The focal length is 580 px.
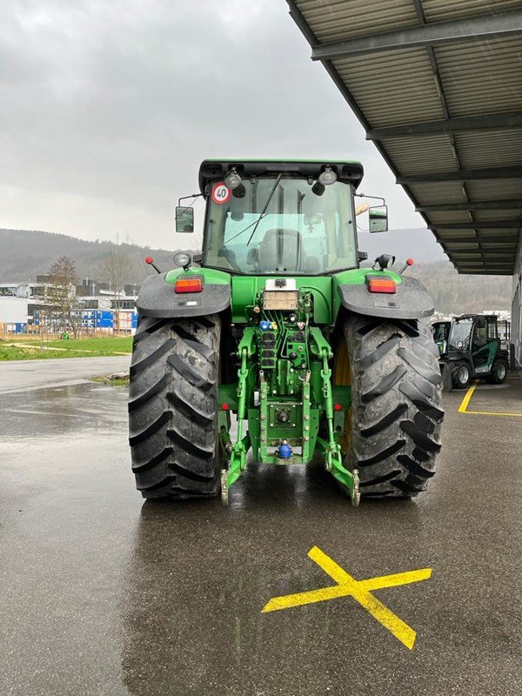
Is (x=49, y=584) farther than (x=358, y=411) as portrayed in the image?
No

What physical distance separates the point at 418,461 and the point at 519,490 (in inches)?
65.2

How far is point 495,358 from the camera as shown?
1798 cm

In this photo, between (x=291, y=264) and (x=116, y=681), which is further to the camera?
(x=291, y=264)

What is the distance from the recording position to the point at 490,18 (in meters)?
8.70

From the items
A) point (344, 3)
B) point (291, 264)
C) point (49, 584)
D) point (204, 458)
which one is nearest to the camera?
point (49, 584)

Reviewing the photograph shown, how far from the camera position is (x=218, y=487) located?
461 centimetres

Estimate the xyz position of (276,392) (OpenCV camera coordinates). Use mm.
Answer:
(119, 350, 4531)

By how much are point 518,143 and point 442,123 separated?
250 cm

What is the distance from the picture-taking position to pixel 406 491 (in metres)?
4.50

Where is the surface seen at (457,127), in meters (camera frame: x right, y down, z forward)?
(4.24, -4.77, 12.55)

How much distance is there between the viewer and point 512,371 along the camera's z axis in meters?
25.6

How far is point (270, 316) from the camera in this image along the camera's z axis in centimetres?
462

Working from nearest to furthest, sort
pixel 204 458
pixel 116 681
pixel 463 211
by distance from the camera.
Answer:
pixel 116 681 < pixel 204 458 < pixel 463 211

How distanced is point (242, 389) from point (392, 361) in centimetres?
112

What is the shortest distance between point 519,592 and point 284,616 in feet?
4.46

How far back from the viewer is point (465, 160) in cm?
1517

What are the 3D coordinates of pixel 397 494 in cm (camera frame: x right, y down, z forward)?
(106, 114, 453)

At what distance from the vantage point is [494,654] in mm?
2602

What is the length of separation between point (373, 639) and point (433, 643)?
27 centimetres

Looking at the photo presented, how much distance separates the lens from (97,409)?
10.5 meters

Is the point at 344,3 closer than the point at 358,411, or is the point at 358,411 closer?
the point at 358,411

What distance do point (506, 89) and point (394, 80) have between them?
216cm
